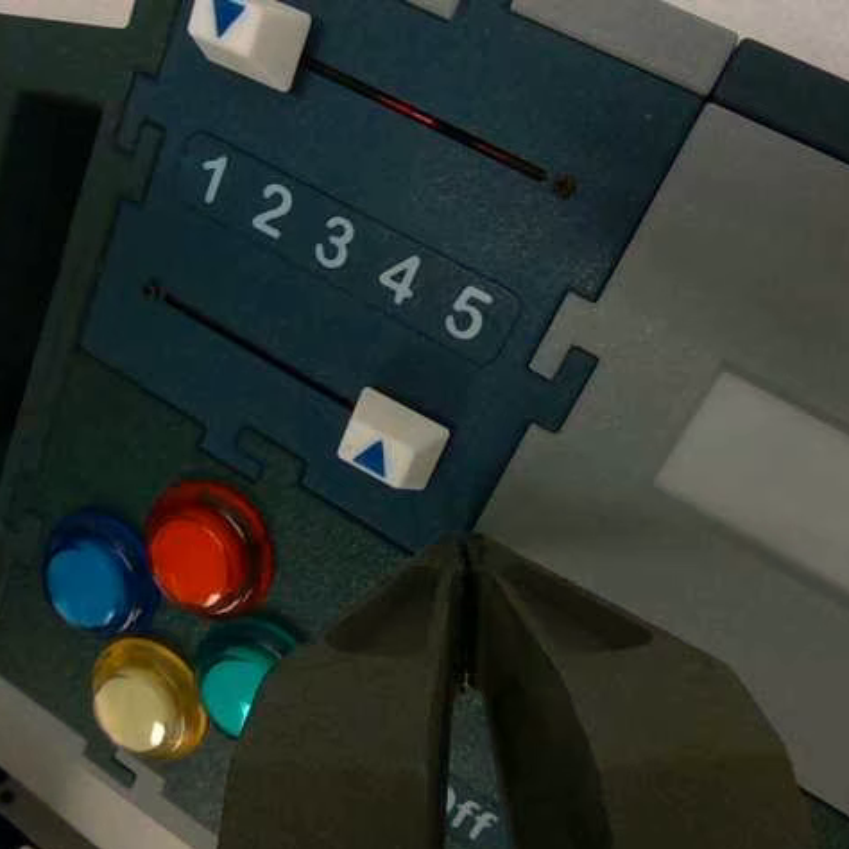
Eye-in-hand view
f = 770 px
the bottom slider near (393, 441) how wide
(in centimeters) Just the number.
1.9

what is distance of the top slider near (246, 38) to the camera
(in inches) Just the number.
5.1

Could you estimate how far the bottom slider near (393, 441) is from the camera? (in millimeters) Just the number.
139

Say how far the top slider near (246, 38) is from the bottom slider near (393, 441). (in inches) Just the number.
2.9

